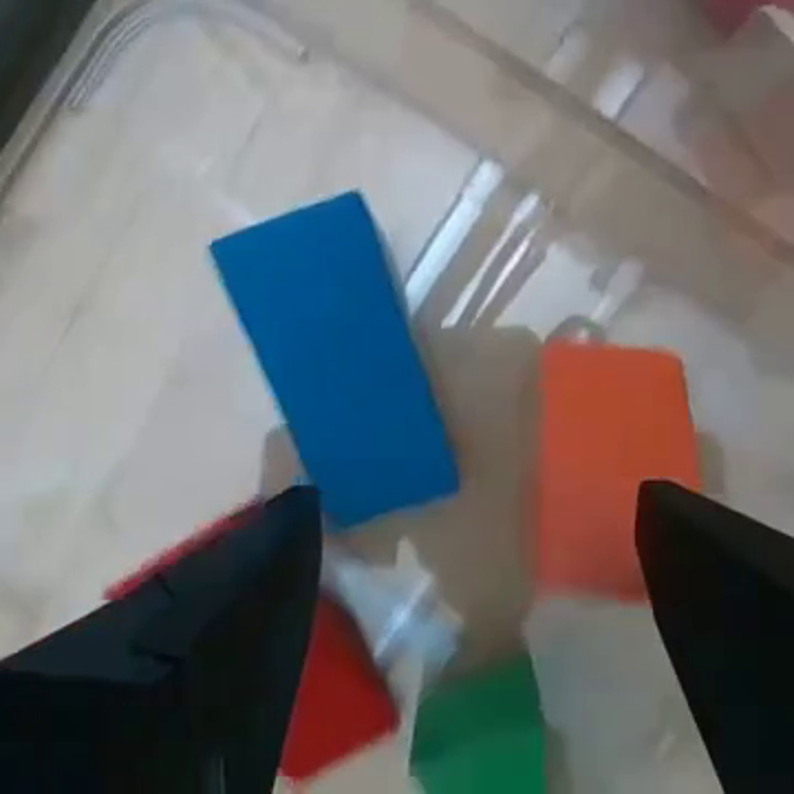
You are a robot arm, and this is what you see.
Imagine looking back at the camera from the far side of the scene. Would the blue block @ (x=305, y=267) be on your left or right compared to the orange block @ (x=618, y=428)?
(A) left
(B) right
B
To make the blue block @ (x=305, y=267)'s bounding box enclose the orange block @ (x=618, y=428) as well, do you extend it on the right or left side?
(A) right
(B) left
A
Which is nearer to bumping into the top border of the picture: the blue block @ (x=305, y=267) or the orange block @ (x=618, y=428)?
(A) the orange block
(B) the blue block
B
